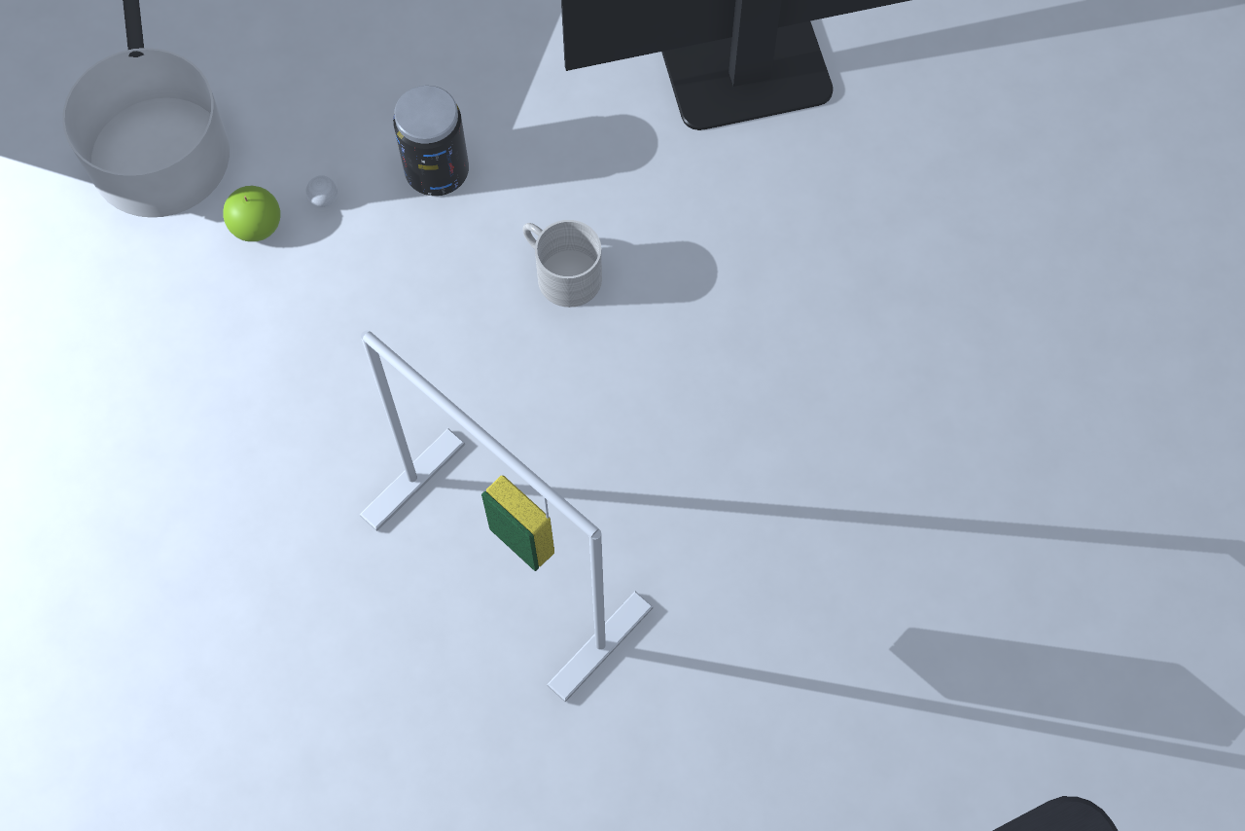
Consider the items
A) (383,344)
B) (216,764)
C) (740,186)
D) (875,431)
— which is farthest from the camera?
(740,186)

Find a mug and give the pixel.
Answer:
(567,261)

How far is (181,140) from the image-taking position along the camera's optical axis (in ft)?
7.801

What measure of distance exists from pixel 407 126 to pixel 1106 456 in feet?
3.287

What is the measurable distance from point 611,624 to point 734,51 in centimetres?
81.3

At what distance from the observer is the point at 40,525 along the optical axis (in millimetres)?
2160

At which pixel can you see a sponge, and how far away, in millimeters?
(518, 523), 1796 millimeters

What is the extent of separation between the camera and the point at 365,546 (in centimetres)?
214.9

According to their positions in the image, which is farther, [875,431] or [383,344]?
[875,431]

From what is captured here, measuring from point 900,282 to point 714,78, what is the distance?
0.402 m

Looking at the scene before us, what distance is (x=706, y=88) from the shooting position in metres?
2.404

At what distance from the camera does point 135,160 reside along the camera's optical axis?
2.365m

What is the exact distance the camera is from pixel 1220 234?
2.322 meters

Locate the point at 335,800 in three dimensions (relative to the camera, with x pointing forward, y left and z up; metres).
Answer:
(2.025, 0.342, -0.457)

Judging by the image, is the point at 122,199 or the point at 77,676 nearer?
the point at 77,676

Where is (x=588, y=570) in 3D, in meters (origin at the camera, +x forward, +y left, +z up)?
(2.136, 0.042, -0.195)

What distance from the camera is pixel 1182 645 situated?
6.883ft

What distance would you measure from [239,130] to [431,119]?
332 mm

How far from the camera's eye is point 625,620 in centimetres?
209.9
